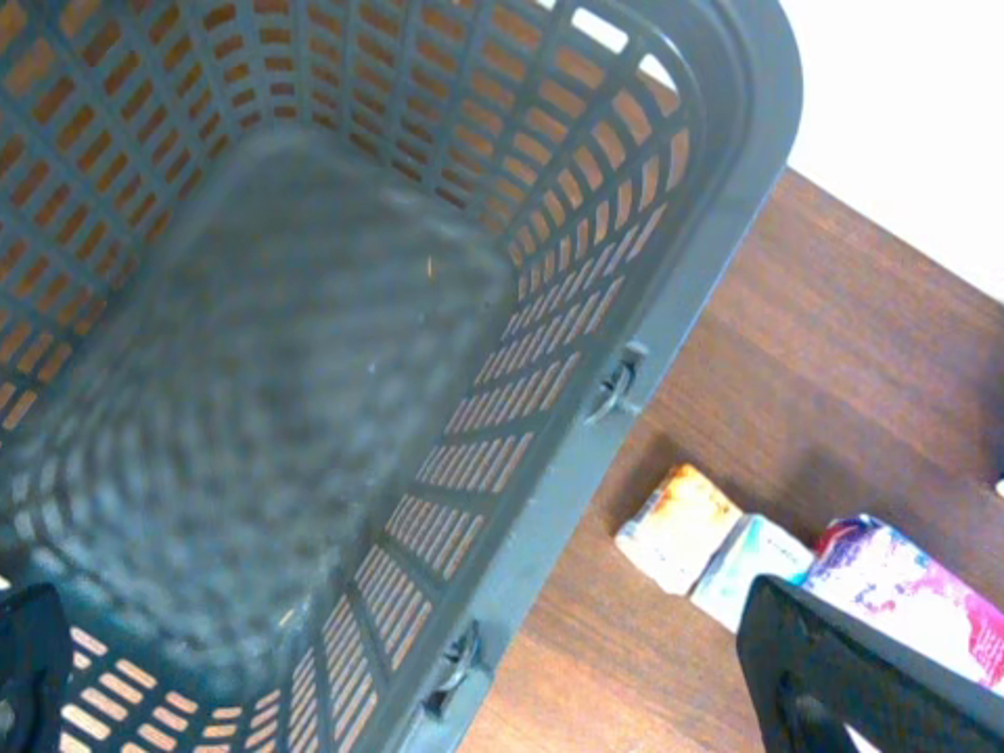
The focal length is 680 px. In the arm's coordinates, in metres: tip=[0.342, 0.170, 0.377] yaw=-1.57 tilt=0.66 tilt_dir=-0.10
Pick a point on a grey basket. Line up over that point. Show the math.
Grey basket: at (298, 247)
Where the gripper would land: (362, 537)
Error right in the picture ≈ -0.050 m
Error up in the picture ≈ 0.198 m
Picture right, in the arm's axes = (cos(yaw), sin(yaw)) = (cos(-1.57), sin(-1.57)) = (0.001, -1.000)
Picture up, in the arm's axes = (-sin(yaw), cos(yaw)) = (1.000, 0.001)
Move = error right * picture right + error up * picture up = -0.050 * (0.001, -1.000) + 0.198 * (1.000, 0.001) = (0.198, 0.050) m
New position = tip + move = (0.342, 0.170) + (0.198, 0.050) = (0.540, 0.220) m
Distance to move = sqrt(0.198^2 + 0.050^2) = 0.204 m
Already lined up (within 0.02 m)? 0.204 >= 0.02, so no
